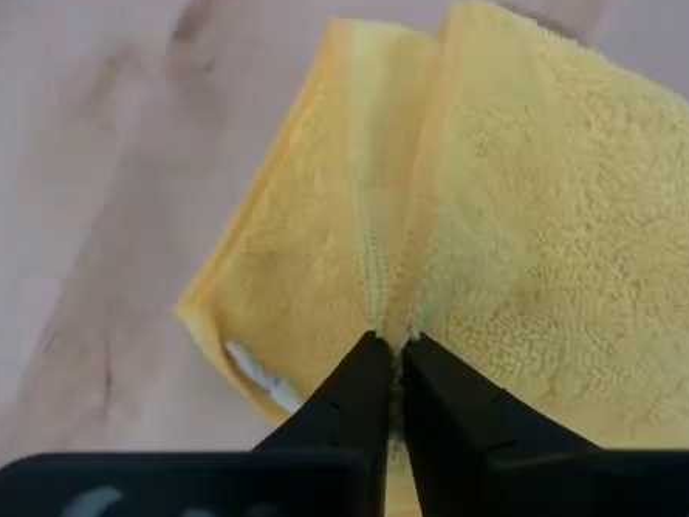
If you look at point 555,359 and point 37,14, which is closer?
point 555,359

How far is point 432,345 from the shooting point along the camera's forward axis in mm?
95

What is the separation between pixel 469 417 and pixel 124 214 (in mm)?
145

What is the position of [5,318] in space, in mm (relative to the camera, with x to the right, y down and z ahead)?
(-118, 21, 173)

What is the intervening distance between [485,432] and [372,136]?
0.271 feet

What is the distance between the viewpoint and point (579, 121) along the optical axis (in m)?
0.135

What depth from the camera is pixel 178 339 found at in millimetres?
170

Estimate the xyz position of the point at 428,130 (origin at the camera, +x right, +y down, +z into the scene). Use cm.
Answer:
(2.0, -3.1, 12.3)

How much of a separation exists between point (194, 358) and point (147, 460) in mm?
141

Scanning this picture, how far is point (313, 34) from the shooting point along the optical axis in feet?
0.564

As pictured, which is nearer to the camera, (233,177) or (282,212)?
(282,212)

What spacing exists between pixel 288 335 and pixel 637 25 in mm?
153

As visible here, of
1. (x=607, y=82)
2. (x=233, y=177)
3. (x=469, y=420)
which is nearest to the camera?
(x=469, y=420)

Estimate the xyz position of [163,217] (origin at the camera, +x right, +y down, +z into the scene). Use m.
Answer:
(-0.062, -0.014, 0.172)

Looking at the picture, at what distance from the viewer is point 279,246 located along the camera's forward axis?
0.143 metres

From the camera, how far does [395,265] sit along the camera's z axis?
0.114 m

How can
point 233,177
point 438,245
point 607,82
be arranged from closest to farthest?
point 438,245 < point 607,82 < point 233,177

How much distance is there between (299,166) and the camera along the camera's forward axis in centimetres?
14.2

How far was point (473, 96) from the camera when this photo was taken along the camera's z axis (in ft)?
0.414

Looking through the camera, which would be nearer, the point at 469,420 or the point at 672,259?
the point at 469,420

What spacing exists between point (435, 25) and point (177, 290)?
126 millimetres

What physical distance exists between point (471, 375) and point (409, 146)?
0.207 feet

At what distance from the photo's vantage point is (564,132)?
13.4cm
